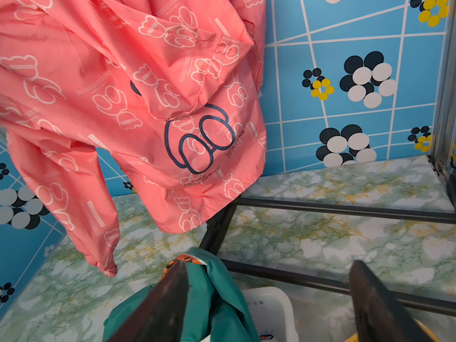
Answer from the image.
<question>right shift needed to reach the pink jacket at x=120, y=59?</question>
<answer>no</answer>
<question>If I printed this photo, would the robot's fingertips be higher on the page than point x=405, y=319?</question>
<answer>Yes.</answer>
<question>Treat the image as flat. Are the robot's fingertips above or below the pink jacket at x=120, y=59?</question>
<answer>The robot's fingertips appear below the pink jacket at x=120, y=59 in the image.</answer>
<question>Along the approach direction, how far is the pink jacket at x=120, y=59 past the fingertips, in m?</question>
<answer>It's 0.252 m.</answer>
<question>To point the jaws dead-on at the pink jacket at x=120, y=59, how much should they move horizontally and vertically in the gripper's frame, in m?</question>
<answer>Move 0.186 m to the left and 0.030 m up.</answer>
